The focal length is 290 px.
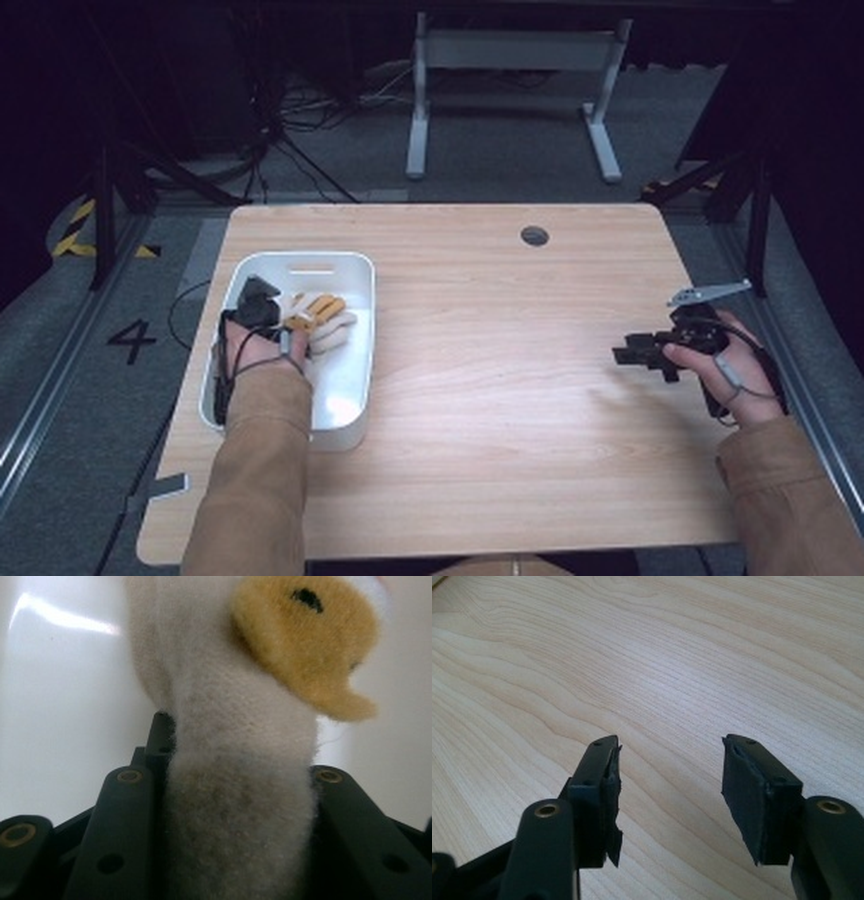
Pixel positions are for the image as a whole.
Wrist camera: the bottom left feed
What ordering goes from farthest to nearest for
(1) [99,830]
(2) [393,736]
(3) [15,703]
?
(2) [393,736] → (3) [15,703] → (1) [99,830]

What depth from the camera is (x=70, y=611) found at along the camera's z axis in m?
0.13

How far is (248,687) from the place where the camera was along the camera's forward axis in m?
0.07

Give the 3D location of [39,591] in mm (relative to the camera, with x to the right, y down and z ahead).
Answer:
(-80, -67, 126)

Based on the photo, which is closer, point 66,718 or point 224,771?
point 224,771

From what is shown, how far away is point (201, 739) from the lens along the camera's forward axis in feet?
0.24

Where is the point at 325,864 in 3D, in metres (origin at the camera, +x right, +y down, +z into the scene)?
(0.024, 0.028, 0.067)

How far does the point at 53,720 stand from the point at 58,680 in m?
0.02

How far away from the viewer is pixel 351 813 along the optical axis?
0.225ft

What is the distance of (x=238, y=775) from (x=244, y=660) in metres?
0.03

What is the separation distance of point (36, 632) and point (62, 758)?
59mm

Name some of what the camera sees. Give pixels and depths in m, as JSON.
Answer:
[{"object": "plush toy", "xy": [256, 678], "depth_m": 0.076}]

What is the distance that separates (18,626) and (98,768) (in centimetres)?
7.3

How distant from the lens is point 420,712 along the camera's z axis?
202 mm

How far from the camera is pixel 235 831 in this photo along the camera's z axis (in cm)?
6.8

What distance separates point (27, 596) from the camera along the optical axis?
4.90 inches

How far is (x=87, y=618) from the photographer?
134 mm

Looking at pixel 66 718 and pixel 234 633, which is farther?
pixel 66 718
